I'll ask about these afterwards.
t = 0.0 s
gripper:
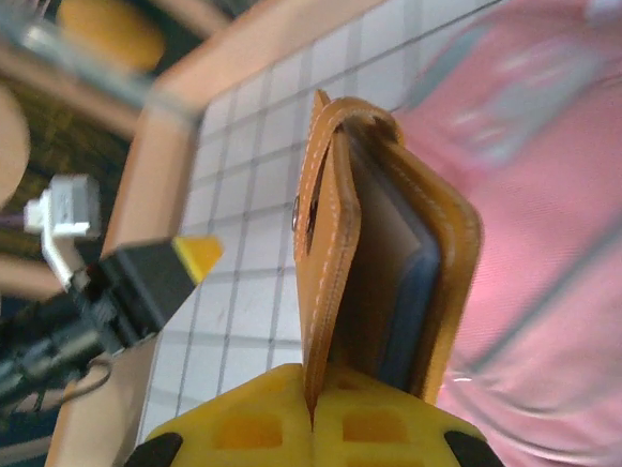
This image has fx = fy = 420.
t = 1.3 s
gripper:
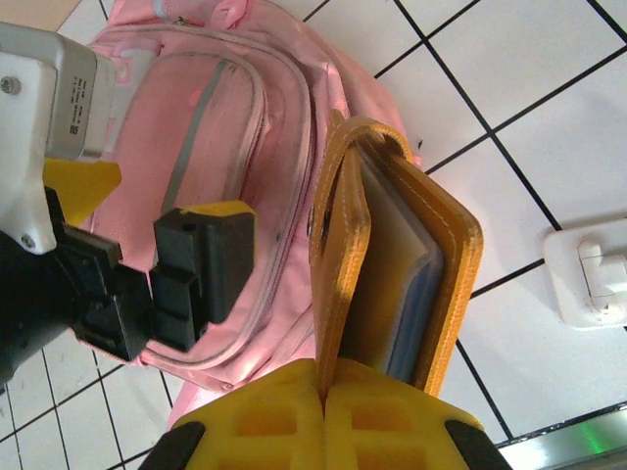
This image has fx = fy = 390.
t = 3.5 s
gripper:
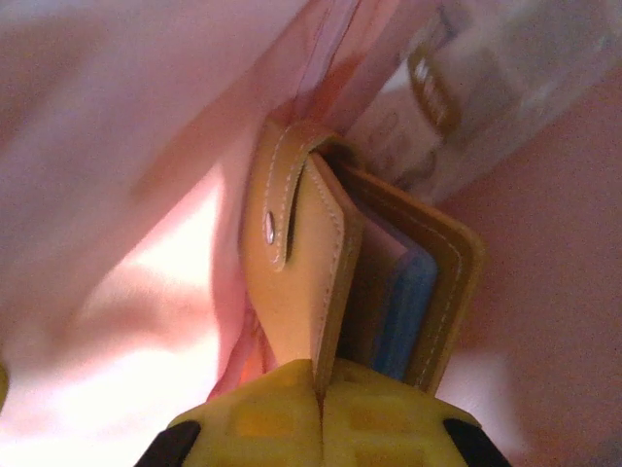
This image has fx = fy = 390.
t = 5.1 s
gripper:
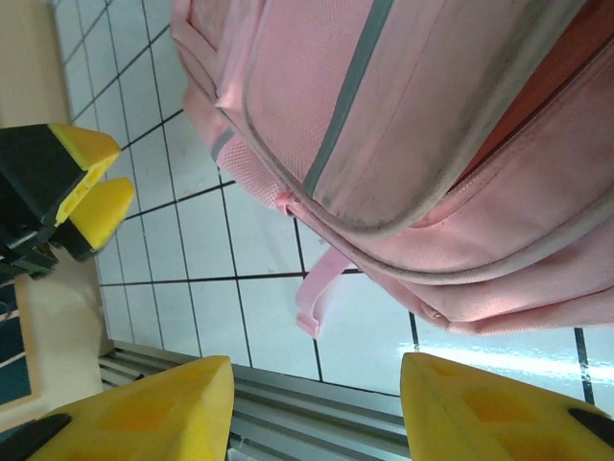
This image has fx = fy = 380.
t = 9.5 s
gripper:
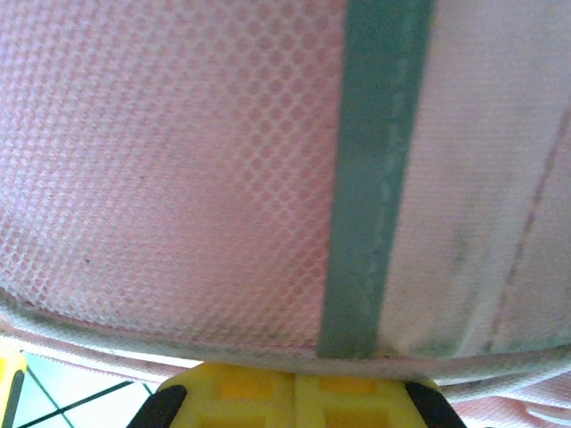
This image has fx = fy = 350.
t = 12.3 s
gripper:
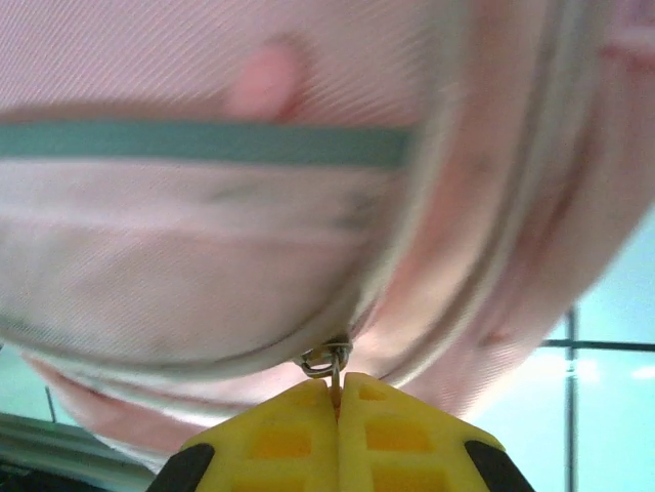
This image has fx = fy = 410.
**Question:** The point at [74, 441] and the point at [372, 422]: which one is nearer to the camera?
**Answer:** The point at [372, 422].

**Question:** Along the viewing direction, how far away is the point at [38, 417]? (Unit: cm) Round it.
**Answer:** 37 cm.

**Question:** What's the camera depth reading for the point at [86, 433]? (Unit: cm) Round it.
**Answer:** 34 cm.

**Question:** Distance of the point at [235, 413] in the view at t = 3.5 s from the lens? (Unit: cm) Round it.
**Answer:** 7 cm.

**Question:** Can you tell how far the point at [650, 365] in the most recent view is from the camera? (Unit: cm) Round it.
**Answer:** 18 cm.

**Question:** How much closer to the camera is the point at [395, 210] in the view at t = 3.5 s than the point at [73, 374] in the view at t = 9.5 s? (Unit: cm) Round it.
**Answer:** 18 cm.

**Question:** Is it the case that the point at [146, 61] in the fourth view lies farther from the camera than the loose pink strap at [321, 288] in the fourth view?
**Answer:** Yes.

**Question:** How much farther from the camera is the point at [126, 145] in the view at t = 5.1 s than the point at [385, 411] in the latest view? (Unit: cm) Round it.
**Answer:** 47 cm.

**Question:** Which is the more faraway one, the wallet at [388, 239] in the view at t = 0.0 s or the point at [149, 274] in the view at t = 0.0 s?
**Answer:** The point at [149, 274] in the view at t = 0.0 s.

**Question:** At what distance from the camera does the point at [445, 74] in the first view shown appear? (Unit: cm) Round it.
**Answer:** 42 cm.

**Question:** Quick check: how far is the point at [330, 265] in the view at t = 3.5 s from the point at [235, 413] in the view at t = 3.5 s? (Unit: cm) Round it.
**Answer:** 3 cm.

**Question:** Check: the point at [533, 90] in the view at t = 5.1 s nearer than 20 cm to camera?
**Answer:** Yes.

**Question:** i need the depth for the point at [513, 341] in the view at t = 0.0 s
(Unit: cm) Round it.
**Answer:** 27 cm.

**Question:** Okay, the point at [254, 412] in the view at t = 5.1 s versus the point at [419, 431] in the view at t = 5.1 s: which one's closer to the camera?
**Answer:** The point at [419, 431] in the view at t = 5.1 s.

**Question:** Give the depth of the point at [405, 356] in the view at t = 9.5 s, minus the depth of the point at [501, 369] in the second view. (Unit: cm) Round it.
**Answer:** -21 cm.

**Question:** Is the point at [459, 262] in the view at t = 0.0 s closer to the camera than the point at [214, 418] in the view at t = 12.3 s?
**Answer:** Yes.

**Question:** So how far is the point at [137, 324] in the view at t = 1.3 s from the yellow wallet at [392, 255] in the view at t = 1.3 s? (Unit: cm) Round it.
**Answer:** 14 cm.

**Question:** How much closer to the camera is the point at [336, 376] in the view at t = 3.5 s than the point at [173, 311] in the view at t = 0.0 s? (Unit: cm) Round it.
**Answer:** 19 cm.

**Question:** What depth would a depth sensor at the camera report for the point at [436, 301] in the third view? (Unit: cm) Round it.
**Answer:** 8 cm.

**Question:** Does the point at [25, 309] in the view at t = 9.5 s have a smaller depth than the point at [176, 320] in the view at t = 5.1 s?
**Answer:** Yes.

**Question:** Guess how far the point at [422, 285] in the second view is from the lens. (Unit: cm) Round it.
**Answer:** 8 cm.

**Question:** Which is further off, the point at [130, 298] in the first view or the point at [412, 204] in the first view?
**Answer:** The point at [130, 298] in the first view.

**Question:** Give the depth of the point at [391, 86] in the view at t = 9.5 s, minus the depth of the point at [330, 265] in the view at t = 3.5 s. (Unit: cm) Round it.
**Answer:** -2 cm.

